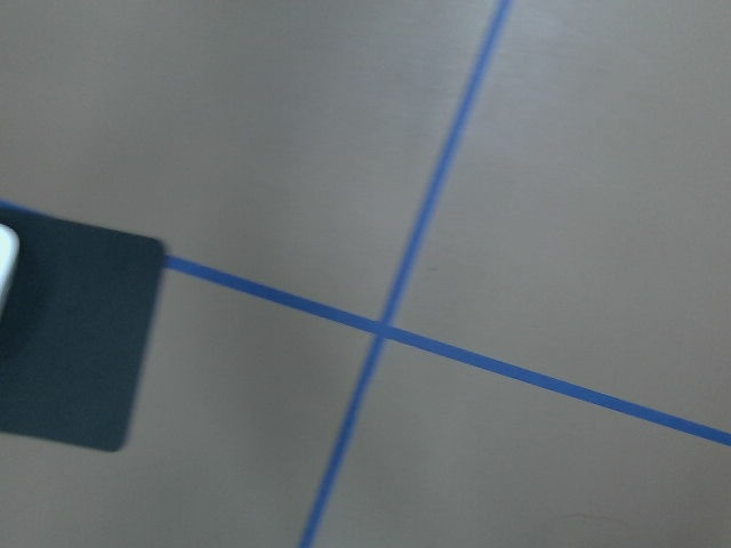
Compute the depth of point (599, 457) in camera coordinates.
Point (599, 457) sits about 42.3 centimeters away.

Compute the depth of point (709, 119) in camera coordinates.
Point (709, 119) sits about 42.0 centimeters away.

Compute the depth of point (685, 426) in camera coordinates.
Point (685, 426) sits about 42.9 centimeters away.

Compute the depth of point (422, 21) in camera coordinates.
Point (422, 21) sits about 40.1 centimeters away.

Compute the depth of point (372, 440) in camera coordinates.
Point (372, 440) sits about 40.7 centimeters away.

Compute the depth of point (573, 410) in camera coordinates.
Point (573, 410) sits about 42.0 centimeters away.

